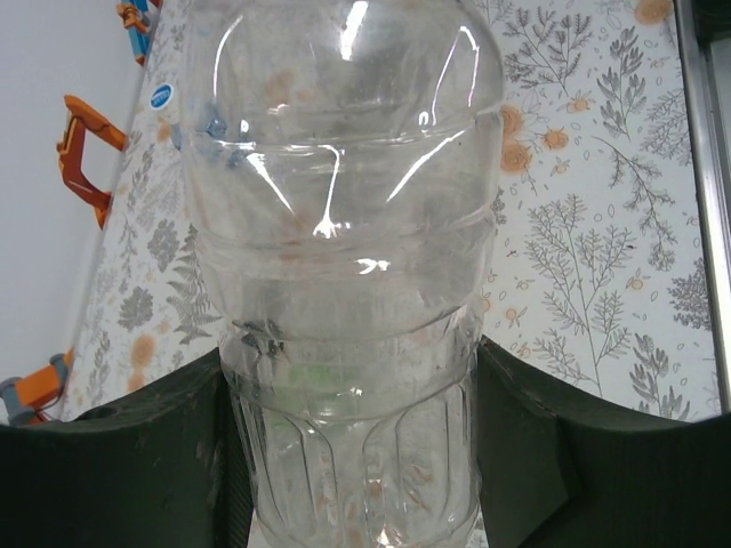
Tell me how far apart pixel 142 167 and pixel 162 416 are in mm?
671

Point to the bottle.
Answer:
(343, 228)

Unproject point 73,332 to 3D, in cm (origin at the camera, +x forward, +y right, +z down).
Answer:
(63.9, -41.4, 8.3)

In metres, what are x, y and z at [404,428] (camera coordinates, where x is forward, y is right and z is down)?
(0.084, 0.008, 0.029)

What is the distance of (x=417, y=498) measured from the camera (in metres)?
0.087

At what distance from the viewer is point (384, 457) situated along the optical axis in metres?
0.083

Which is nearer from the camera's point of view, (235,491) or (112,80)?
(235,491)

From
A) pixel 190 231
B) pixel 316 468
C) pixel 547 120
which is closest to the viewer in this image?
pixel 316 468

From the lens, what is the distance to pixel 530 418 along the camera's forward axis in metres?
0.079

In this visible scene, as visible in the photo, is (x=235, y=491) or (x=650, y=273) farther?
(x=650, y=273)

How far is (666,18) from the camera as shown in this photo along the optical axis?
0.389 m

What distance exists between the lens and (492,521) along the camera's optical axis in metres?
0.107

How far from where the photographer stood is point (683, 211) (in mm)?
344

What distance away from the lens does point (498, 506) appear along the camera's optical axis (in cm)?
10.2

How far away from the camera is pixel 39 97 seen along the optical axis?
2.017ft

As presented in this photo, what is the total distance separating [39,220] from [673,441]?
742 mm

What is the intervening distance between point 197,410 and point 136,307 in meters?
0.555

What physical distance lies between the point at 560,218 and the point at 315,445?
1.178 feet
